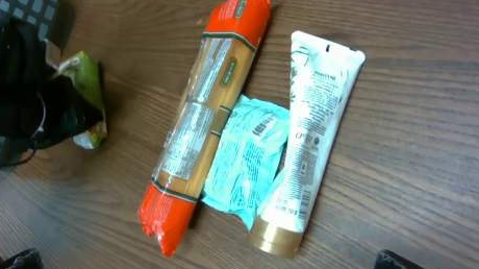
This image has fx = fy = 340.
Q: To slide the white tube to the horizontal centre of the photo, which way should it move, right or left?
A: Left
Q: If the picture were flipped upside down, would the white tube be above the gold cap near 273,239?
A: No
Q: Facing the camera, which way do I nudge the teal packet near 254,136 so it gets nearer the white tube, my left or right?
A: Left
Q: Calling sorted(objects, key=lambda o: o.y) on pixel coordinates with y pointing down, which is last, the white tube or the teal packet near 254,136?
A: The teal packet
